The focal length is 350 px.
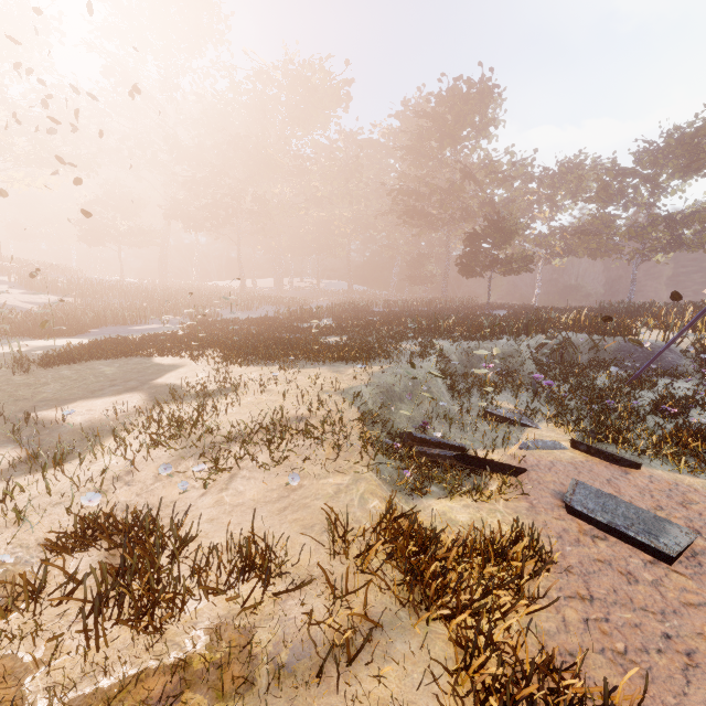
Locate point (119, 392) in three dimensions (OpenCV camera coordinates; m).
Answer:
(-6.48, 1.09, 9.80)

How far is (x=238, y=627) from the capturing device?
10.5 ft

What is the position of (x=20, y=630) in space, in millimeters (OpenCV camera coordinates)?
(-3161, 2637, 3355)

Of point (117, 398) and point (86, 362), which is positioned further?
point (86, 362)

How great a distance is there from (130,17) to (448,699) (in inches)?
2458

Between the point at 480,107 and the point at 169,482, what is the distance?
50917mm

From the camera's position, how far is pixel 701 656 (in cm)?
330

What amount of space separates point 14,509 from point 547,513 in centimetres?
739

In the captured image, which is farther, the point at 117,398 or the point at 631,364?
the point at 631,364

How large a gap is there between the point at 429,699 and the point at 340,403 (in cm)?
534

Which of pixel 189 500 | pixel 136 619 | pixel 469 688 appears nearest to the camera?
pixel 469 688

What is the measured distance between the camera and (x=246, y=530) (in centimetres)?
487

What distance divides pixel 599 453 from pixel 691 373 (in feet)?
32.2

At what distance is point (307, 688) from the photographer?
2801 mm

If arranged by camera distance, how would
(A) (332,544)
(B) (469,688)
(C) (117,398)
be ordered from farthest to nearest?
(C) (117,398)
(A) (332,544)
(B) (469,688)

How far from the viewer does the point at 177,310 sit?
31531mm

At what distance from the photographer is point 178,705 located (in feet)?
8.88

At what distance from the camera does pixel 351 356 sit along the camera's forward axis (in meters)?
11.5

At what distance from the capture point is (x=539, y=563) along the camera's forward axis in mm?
4461

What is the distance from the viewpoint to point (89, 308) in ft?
91.5

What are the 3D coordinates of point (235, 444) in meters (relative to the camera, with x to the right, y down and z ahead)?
(-2.18, 1.69, 6.56)

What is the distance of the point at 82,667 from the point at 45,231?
82.7m
